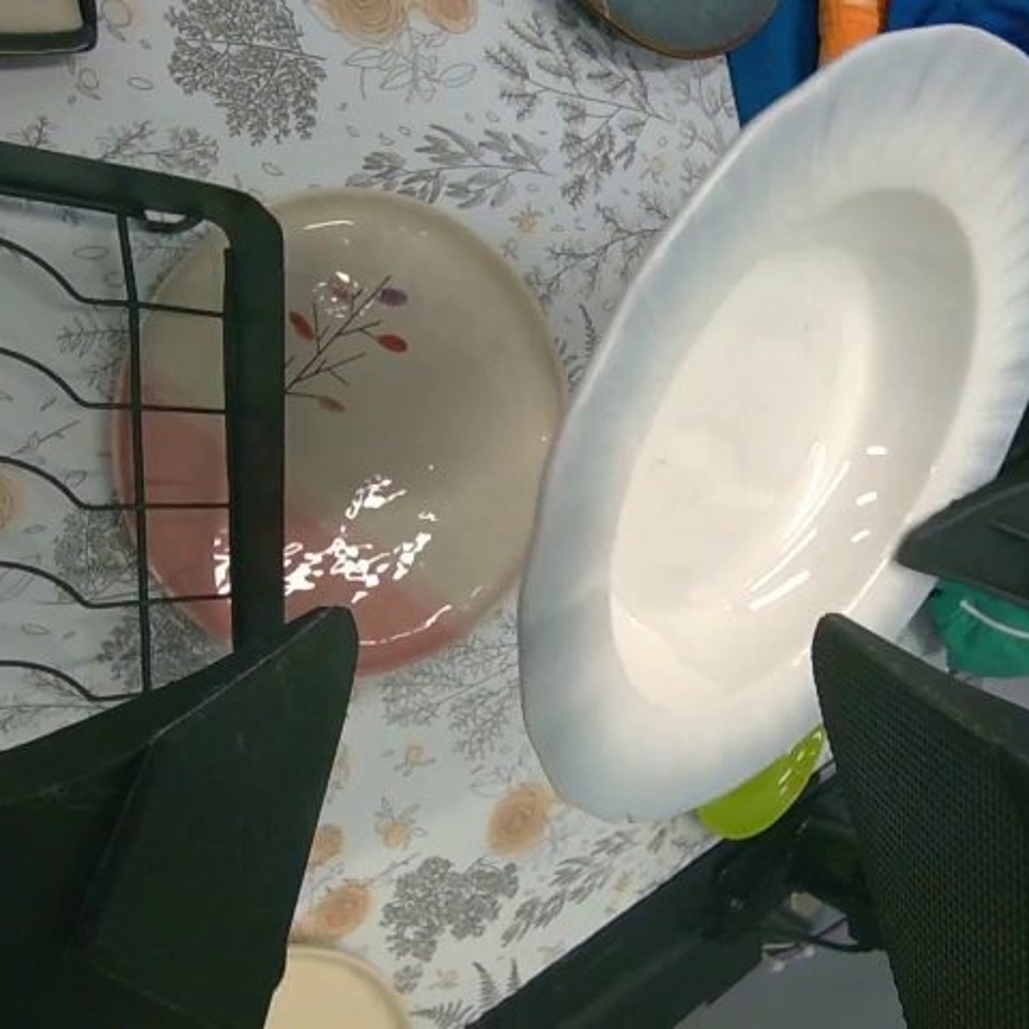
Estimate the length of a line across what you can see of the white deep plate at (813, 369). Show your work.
True span ≈ 18.8 cm
Opposite edges: (573, 803), (1003, 44)
Span in pixels = √((1003 − 573)² + (803 − 44)²) = 872 px
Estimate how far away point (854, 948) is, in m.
0.723
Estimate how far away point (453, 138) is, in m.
0.380
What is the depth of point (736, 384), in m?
0.209
